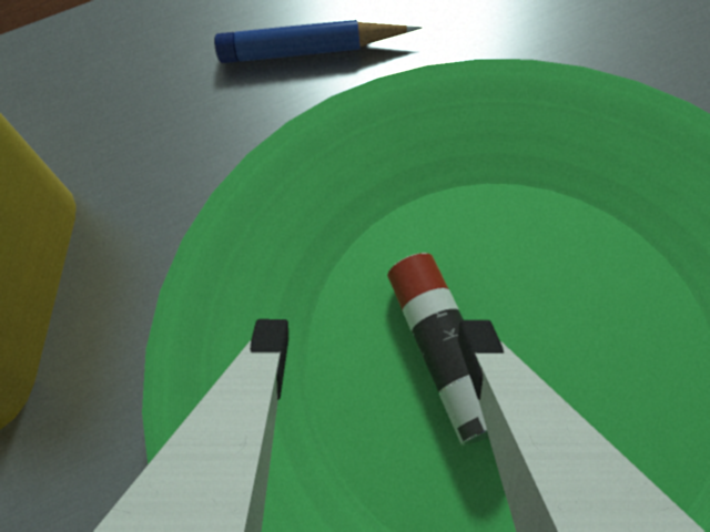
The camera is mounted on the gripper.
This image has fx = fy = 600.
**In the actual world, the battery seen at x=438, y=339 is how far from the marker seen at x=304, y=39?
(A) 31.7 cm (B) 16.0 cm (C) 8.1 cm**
B

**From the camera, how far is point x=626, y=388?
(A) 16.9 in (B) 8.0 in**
B

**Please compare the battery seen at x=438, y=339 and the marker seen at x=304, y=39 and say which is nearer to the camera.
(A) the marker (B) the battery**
B

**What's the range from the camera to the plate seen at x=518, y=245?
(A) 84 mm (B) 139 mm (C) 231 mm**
C

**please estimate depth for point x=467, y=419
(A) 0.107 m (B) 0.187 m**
B

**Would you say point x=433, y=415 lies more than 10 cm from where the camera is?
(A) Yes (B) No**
A

